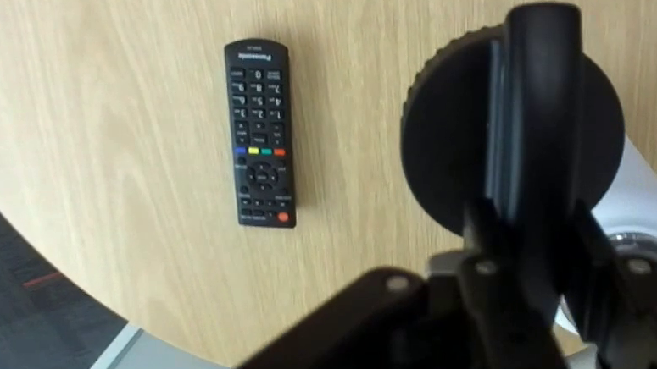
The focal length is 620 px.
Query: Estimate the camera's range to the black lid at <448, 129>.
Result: Looks like 17.6 cm.
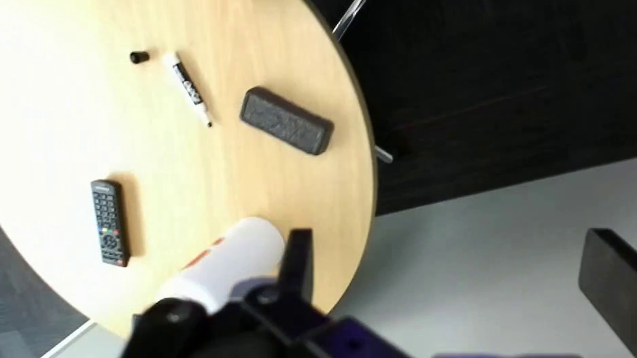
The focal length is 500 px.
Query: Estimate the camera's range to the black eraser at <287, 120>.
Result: Looks like 68.2 cm.
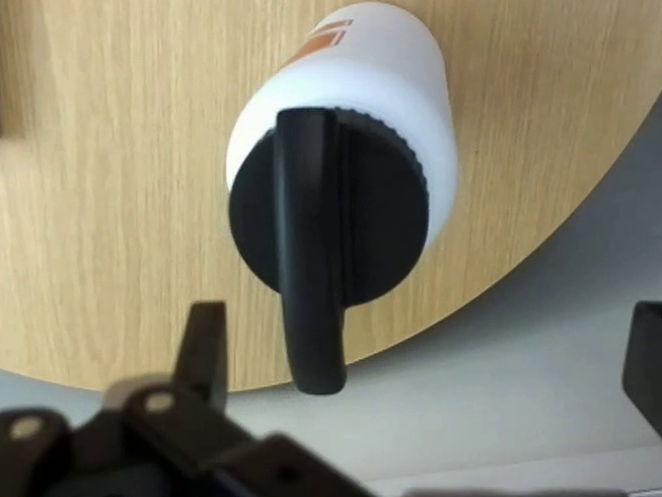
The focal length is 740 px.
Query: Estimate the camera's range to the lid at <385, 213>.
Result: Looks like 24.3 cm.
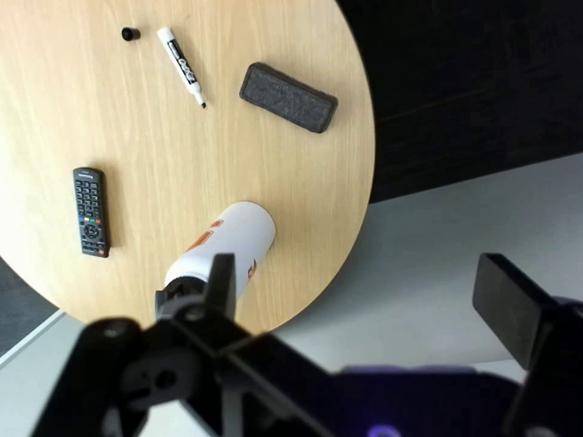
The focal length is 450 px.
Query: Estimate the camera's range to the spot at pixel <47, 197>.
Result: Looks like 75.6 cm.
